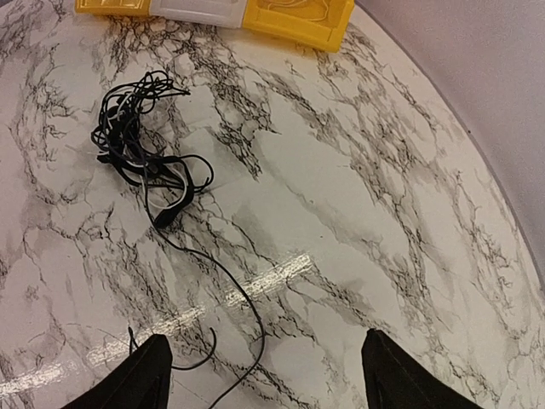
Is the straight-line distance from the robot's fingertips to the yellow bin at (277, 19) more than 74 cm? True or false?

false

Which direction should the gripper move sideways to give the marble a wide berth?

left

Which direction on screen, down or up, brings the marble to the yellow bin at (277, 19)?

up

